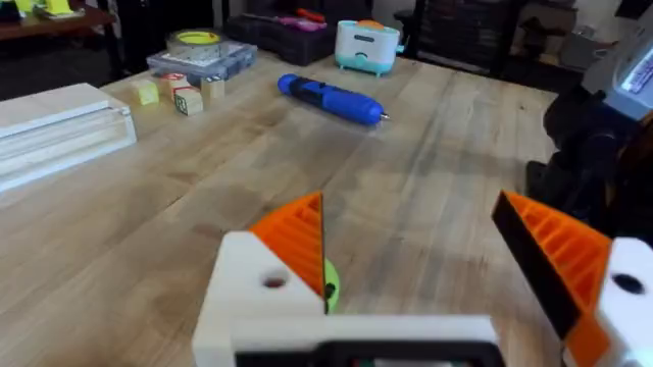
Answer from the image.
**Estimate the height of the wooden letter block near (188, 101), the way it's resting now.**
The wooden letter block near (188, 101) rises 3.1 cm from the table.

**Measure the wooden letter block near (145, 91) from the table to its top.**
In this pose, the height of the wooden letter block near (145, 91) is 3.0 cm.

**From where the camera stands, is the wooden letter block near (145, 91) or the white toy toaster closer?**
Of the wooden letter block near (145, 91) and the white toy toaster, the camera is closer to the wooden letter block.

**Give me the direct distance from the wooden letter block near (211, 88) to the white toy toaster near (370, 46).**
A straight line from the wooden letter block near (211, 88) to the white toy toaster near (370, 46) would be 35.7 cm long.

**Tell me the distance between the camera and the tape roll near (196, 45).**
The tape roll near (196, 45) lies at roughly 68.3 cm from the camera.

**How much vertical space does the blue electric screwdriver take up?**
The blue electric screwdriver rises 4.0 cm from the table.

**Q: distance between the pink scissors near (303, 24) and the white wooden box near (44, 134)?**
The actual distance between the pink scissors near (303, 24) and the white wooden box near (44, 134) is close to 57.4 cm.

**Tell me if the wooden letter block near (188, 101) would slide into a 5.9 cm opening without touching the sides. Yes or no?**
Yes

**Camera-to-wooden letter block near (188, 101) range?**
The camera is separated from the wooden letter block near (188, 101) by 57.7 cm.

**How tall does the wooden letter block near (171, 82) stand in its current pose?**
The wooden letter block near (171, 82) stands 3.2 cm high.

